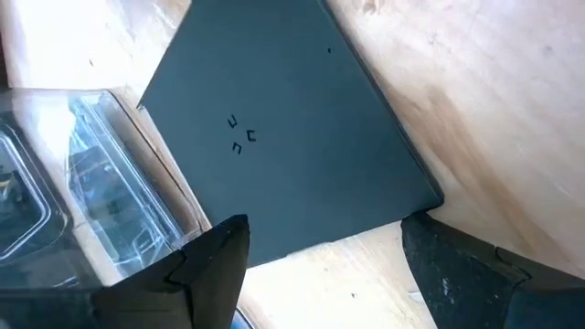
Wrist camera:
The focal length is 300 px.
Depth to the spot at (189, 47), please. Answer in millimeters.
Approx. 161 mm

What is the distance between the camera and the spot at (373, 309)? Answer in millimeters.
Approx. 130 mm

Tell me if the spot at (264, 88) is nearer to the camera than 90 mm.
No

